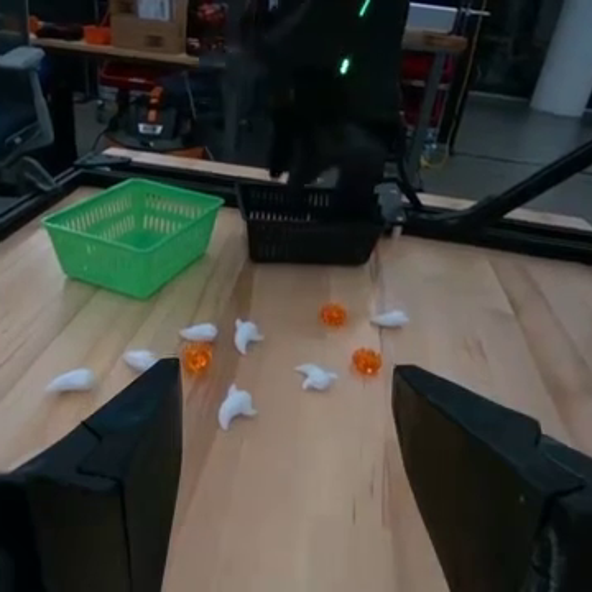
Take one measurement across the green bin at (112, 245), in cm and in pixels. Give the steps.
True size ≈ 14.9 cm
Opposite edges: (48, 215), (203, 254)
Apparent size = sqrt((203 - 48)^2 + (254 - 215)^2) = 160 px
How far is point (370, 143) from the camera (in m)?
0.436
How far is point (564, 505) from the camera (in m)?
0.061
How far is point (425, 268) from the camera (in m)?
0.594
